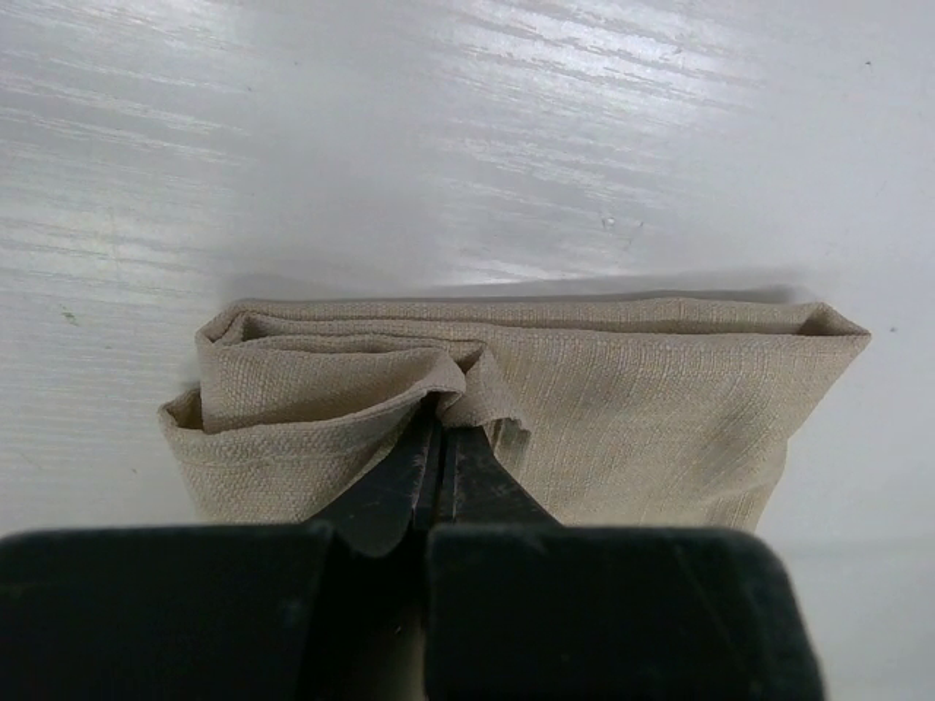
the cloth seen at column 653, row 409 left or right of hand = right
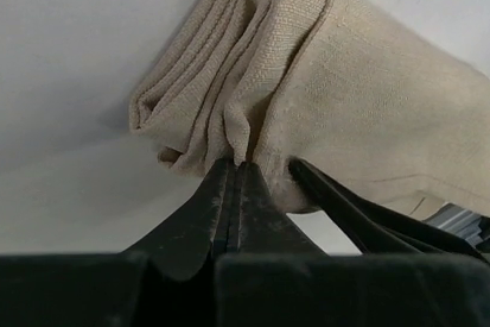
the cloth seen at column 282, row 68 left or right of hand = right
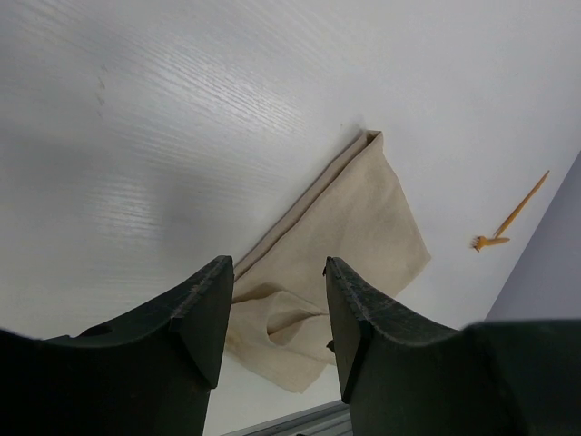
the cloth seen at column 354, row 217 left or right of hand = right
